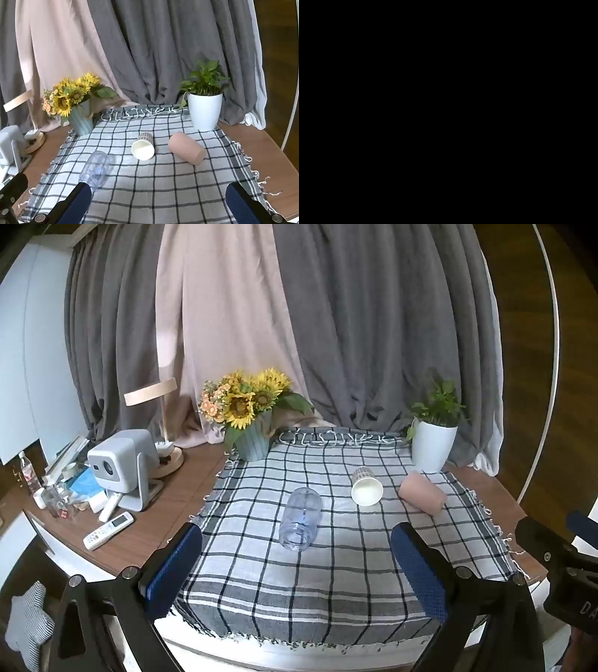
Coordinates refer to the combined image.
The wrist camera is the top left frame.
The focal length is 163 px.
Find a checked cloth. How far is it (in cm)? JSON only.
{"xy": [156, 206], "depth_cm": 37.0}
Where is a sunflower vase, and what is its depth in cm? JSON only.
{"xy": [82, 120], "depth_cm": 66.5}
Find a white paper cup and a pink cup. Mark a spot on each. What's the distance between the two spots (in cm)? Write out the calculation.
White paper cup: at (143, 147), depth: about 50.8 cm
Pink cup: at (186, 151), depth: about 46.7 cm
Offset in the image plane: about 13.0 cm
Depth offset = 50.8 - 46.7 = 4.1 cm
Distance = sqrt(offset in the image plane^2 + depth offset^2) = sqrt(13.0^2 + 4.1^2) = 13.6 cm
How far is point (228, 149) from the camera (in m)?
0.515
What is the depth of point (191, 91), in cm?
57.2
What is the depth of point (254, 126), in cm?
62.7
